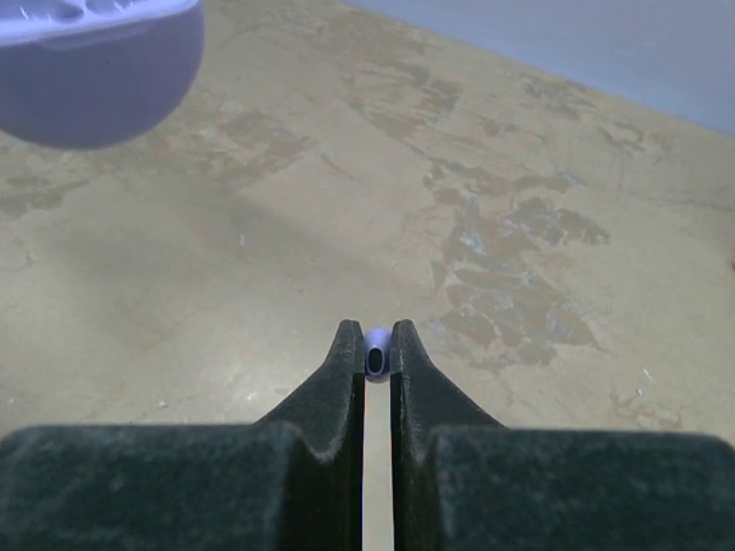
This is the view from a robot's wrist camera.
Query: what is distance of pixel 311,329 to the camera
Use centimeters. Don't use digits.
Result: twenty-seven centimetres
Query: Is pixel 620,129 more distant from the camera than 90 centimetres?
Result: no
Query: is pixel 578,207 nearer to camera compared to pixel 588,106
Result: yes
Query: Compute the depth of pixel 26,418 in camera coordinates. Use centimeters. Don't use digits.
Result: twenty-four centimetres
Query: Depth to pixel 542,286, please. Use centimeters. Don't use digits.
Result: thirty centimetres
